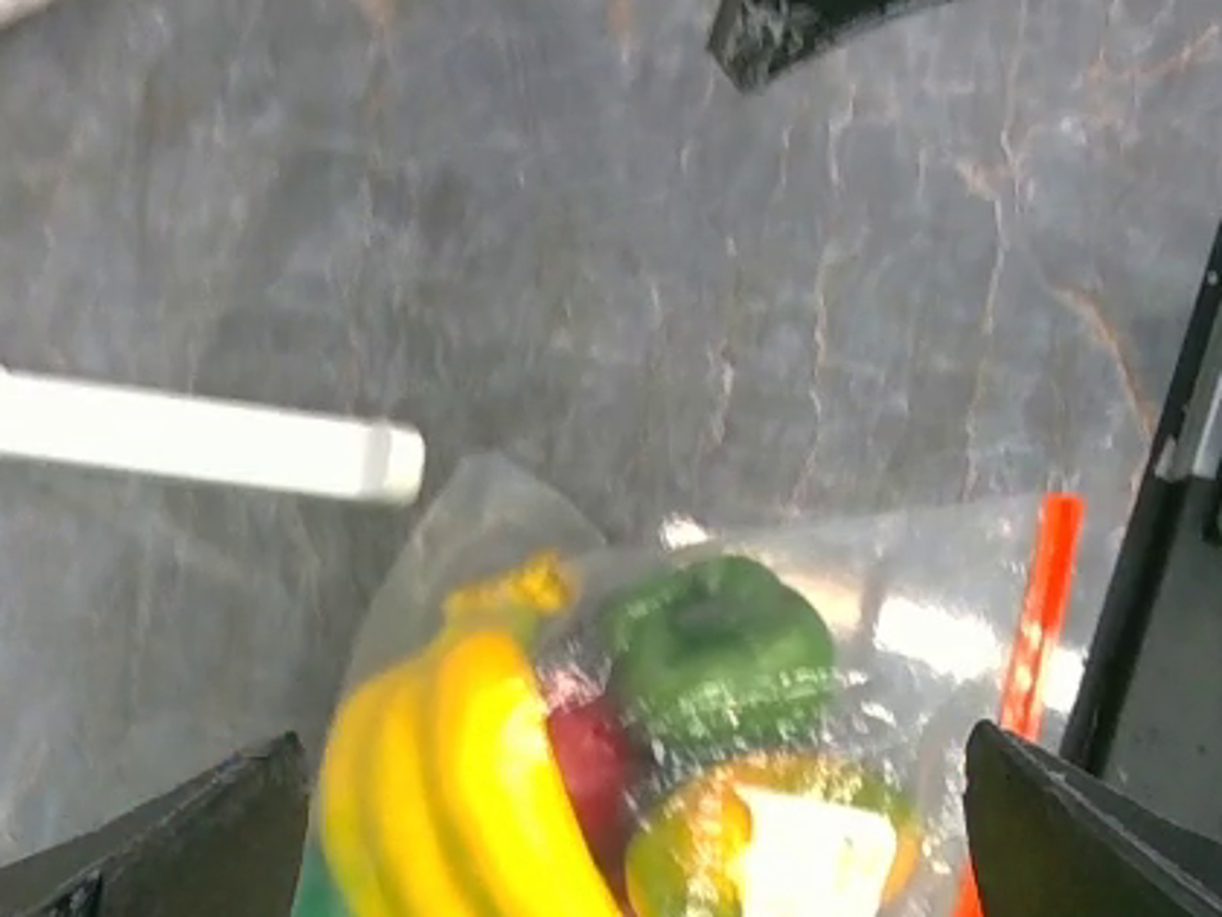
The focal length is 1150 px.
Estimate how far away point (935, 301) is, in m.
0.477
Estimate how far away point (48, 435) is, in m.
0.418
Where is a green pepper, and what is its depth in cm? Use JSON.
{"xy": [723, 653], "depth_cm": 36.5}
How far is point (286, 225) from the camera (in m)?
0.453
